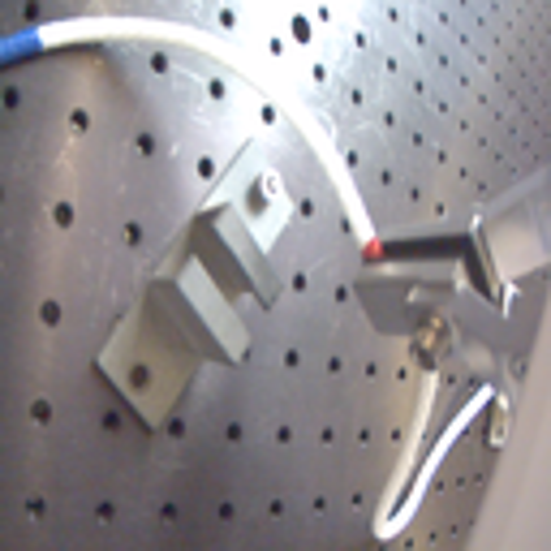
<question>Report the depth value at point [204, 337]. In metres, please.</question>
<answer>~0.142 m</answer>
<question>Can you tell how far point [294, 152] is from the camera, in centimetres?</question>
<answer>~18.9 cm</answer>
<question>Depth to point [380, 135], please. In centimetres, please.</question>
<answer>~22.1 cm</answer>
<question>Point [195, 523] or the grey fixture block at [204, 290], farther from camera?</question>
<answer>point [195, 523]</answer>
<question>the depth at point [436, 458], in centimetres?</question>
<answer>~24.4 cm</answer>
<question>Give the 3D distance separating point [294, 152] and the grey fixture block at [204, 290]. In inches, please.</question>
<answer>~3.0 in</answer>
